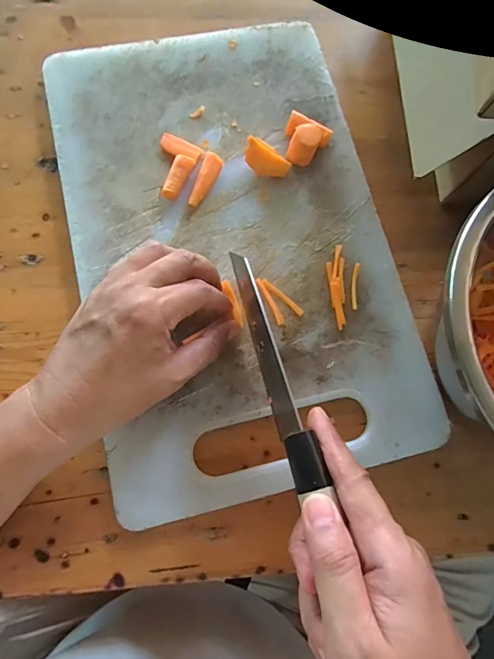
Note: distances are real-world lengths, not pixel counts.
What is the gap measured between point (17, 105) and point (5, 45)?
70mm

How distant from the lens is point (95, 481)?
0.30 m

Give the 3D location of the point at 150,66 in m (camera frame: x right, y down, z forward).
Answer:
(-0.086, -0.235, 0.373)

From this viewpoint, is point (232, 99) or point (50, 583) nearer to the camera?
point (50, 583)

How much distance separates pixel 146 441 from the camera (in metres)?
0.30

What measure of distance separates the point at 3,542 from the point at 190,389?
16.1 centimetres

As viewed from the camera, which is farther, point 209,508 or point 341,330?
point 341,330

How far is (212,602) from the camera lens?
14.34 inches

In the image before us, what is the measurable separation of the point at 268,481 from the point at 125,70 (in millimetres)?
367

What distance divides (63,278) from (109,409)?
0.14 metres

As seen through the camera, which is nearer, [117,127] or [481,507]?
[481,507]

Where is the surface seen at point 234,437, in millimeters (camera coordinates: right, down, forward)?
(-9, 81, 311)

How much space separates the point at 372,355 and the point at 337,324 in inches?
1.41

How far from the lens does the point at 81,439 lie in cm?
24.5

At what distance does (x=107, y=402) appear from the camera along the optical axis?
0.797 feet

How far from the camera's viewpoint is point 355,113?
396mm

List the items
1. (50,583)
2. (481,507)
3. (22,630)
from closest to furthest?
(50,583)
(481,507)
(22,630)

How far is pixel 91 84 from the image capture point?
0.36 metres

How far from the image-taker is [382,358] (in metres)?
0.32

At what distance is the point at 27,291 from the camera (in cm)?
32.8

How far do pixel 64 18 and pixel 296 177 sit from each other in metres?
0.27

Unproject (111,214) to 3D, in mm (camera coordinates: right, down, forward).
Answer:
(-109, -93, 334)

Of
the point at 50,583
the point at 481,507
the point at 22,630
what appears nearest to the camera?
the point at 50,583
